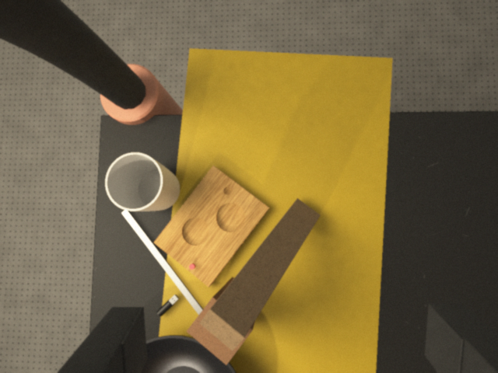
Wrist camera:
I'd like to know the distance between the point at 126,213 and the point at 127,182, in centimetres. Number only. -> 6
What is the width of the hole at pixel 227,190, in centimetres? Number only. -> 1
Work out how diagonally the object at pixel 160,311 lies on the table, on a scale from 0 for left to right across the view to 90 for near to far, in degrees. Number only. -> 44
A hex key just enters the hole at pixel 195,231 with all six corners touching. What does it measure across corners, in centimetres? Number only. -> 4
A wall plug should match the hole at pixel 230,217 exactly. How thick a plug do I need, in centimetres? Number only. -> 4
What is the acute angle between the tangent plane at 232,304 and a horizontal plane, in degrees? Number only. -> 53
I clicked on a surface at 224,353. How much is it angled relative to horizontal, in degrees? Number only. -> 0
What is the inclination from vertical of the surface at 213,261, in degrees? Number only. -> 90
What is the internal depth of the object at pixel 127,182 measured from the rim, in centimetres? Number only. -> 9
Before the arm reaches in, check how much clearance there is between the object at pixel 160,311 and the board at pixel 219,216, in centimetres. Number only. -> 4
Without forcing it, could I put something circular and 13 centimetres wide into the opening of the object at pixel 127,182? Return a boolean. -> False
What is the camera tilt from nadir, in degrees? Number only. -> 8
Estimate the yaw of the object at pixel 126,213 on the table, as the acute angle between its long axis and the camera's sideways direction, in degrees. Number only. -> 51
